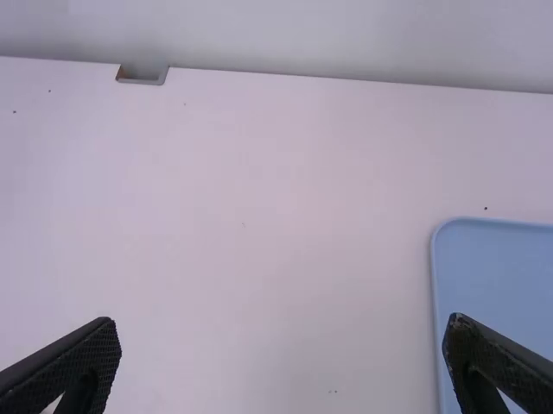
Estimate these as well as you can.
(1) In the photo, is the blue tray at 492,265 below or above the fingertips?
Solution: above
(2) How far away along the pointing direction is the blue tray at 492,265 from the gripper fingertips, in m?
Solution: 0.198 meters
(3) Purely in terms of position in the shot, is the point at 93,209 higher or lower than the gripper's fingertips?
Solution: higher
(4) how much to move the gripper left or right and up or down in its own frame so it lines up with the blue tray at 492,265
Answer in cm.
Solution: 20.5 centimeters right; 11.5 centimeters down
